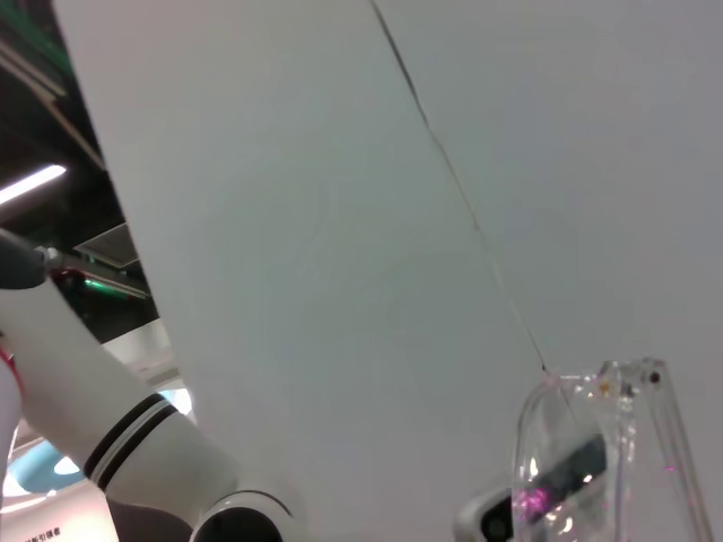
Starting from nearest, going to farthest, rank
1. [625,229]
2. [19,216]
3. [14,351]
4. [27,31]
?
[14,351]
[625,229]
[27,31]
[19,216]

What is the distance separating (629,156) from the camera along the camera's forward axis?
2.288 feet

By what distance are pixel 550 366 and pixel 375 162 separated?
28.2 centimetres

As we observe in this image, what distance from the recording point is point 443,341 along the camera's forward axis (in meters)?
0.71

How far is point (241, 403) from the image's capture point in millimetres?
746

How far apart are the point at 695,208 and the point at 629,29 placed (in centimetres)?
19.5

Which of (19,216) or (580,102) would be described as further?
(19,216)

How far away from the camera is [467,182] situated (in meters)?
0.72

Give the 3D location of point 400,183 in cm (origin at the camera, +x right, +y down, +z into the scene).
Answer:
(3.4, -9.6, 73.3)

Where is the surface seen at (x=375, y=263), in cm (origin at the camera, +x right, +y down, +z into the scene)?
(0.7, -1.0, 73.0)

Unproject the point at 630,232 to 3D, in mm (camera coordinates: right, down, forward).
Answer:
(262, -41, 691)

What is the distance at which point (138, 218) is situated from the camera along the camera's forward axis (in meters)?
0.81

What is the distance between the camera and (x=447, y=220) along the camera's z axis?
719 millimetres

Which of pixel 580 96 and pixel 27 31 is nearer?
pixel 580 96

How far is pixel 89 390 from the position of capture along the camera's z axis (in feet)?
1.60

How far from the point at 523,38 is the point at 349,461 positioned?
0.48m

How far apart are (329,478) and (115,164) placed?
1.475ft

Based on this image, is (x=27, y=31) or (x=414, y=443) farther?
(x=27, y=31)

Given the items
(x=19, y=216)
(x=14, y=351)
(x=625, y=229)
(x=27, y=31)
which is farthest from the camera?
(x=19, y=216)

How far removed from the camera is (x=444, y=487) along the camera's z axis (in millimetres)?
696

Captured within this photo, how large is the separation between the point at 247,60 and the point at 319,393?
38.9 centimetres

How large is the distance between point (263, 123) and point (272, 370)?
279mm

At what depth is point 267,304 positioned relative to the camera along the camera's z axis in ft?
2.47
